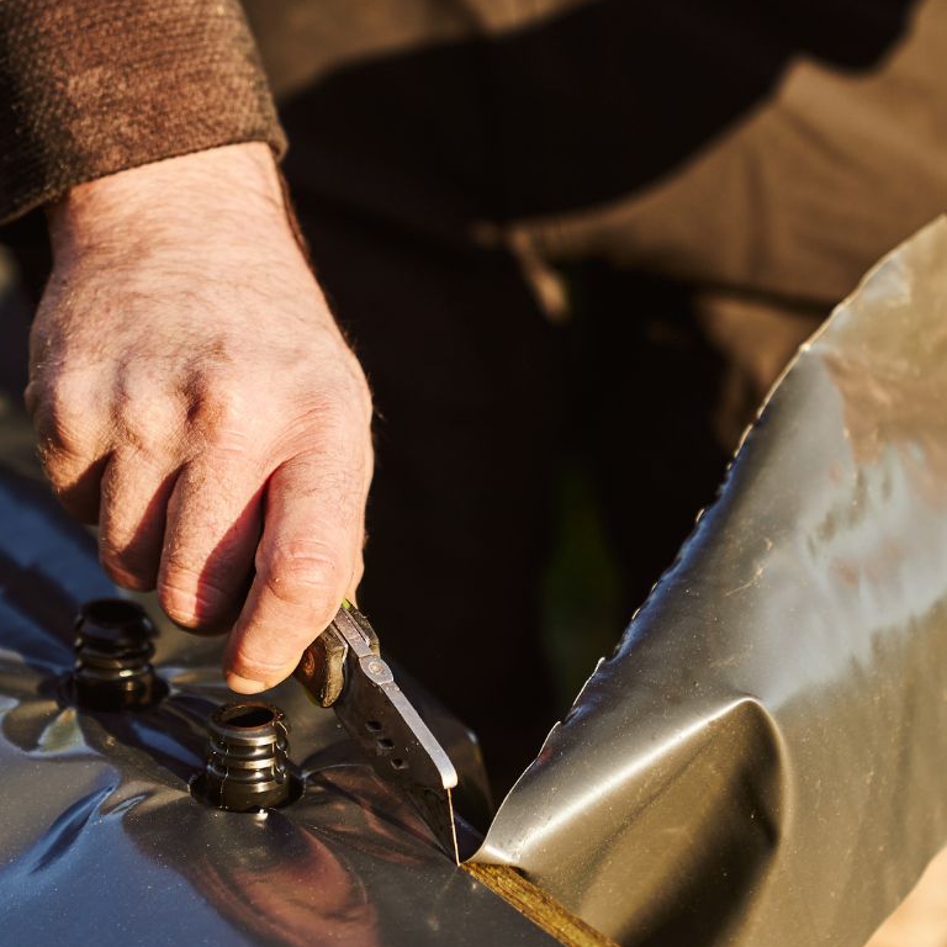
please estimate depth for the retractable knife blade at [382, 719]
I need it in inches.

around 23.5 inches

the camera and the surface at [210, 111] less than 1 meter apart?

yes

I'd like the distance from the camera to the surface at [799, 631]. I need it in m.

around 0.611 meters

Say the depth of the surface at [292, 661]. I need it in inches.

around 23.9 inches

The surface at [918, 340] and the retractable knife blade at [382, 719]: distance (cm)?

around 20.1 centimeters

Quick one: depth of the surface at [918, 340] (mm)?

around 680 millimeters

